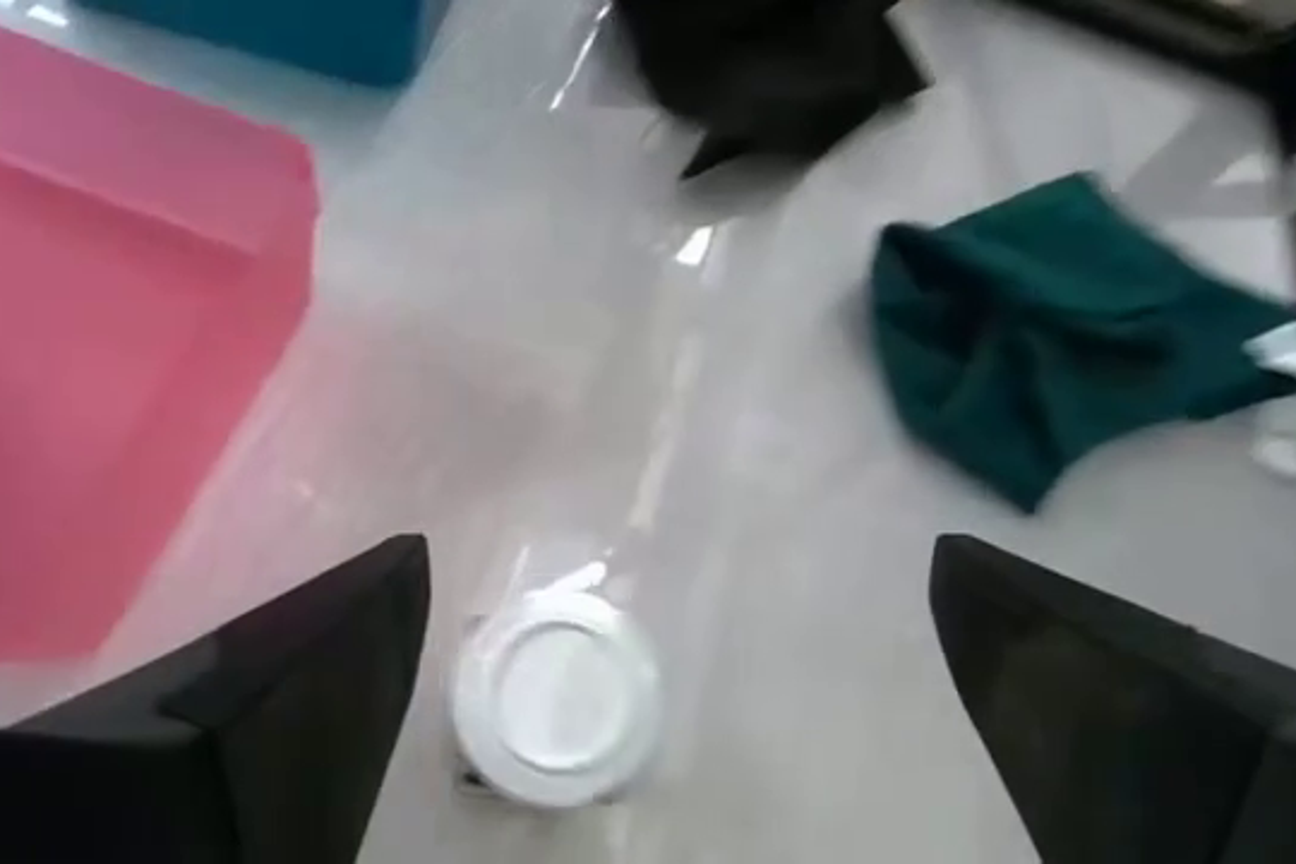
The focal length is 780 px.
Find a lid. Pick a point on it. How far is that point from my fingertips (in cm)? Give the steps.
Where the fingertips would meet: at (688, 575), depth ≈ 11.0 cm
Lid: at (555, 687), depth ≈ 16.1 cm
Ahead = object depth - fingertip depth = 16.1 - 11.0 = 5.1 cm
Right of the fingertips ≈ -2.3 cm
Down from the fingertips ≈ 3.3 cm
Distance = √(ahead² + right² + down²) = √(5.1² + (-2.3)² + 3.3²) = 6.5 cm
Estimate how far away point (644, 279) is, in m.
0.359
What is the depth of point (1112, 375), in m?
0.366
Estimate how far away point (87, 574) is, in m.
0.237
